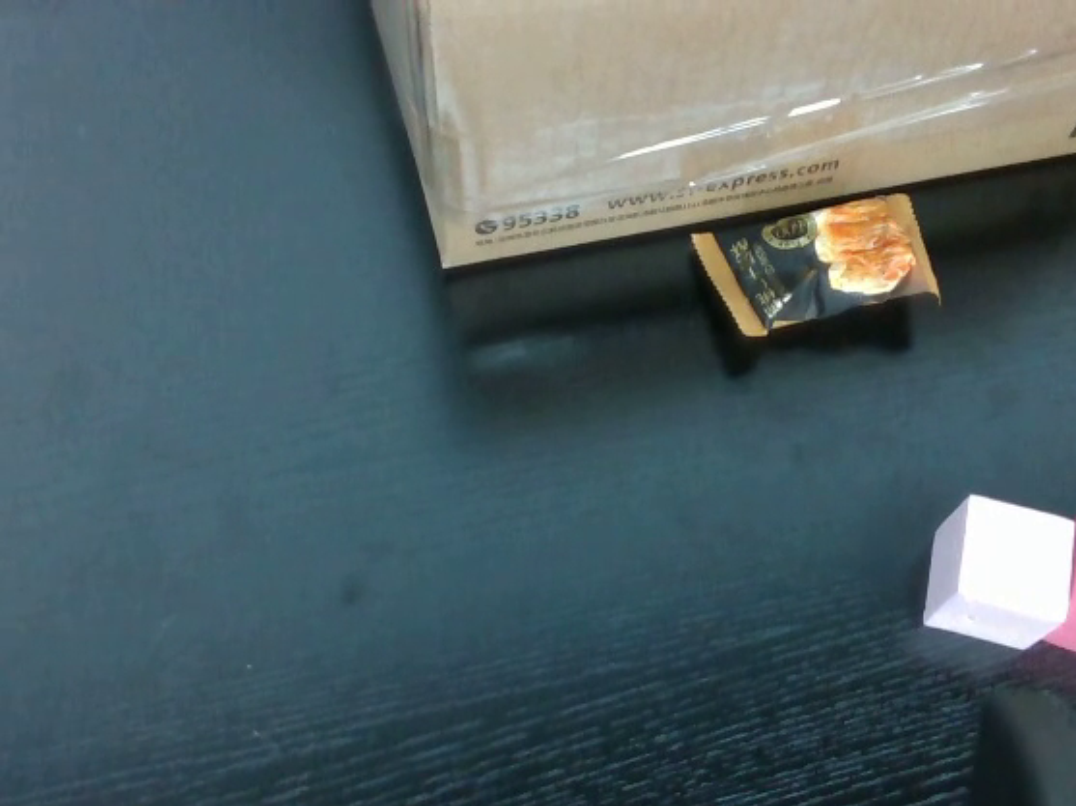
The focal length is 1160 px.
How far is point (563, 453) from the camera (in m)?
0.42
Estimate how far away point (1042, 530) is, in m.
0.39
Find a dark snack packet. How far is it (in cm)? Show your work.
Position in the image: (818, 265)
Edge pixels: (715, 288), (922, 245)
Apparent size = √((922 - 715)² + (288 - 245)²) = 211 px
Real size ≈ 8.2 cm
Distance = focal length · real size / apparent size = 1160 · 8.2 / 211 = 45.1 cm
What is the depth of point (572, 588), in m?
0.40
